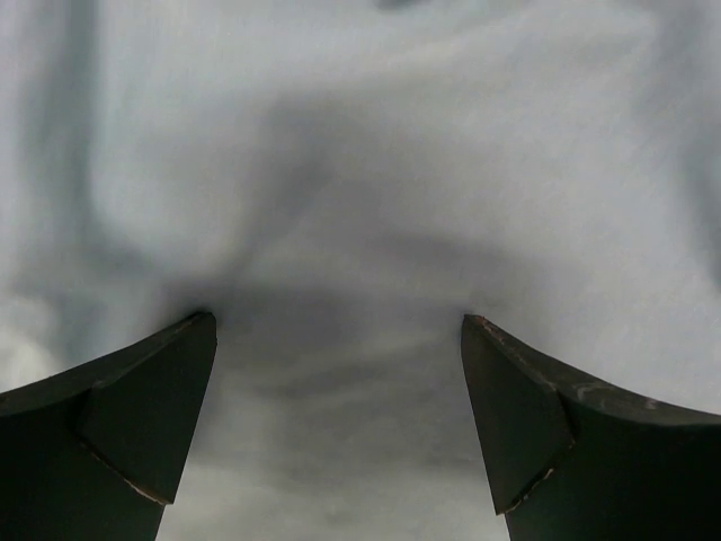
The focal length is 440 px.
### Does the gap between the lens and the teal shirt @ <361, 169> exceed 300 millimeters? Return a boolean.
false

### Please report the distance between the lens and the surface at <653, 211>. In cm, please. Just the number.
13.5

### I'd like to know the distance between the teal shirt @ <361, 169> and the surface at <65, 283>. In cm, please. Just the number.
10.9

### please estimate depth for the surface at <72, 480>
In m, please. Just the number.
0.076

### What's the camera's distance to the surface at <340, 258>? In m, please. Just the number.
0.145

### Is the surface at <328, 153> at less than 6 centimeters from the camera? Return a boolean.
false

